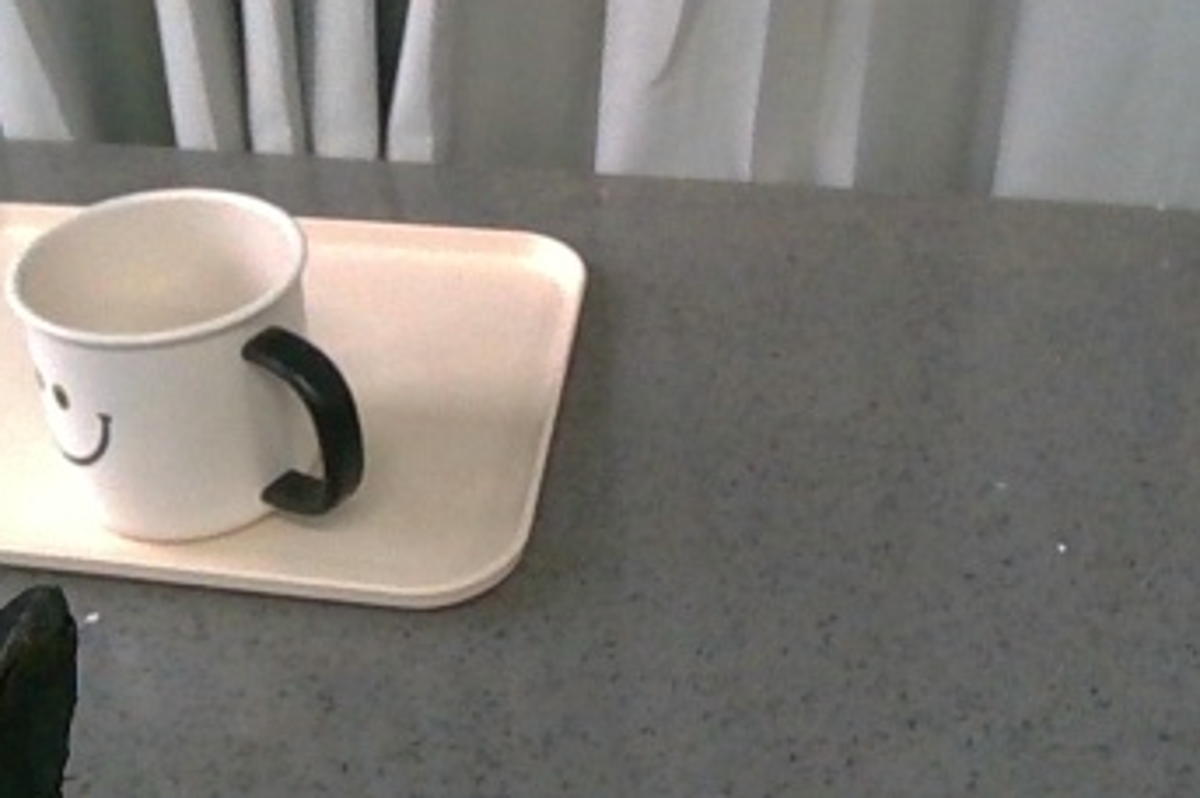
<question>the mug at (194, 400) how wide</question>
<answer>82 mm</answer>
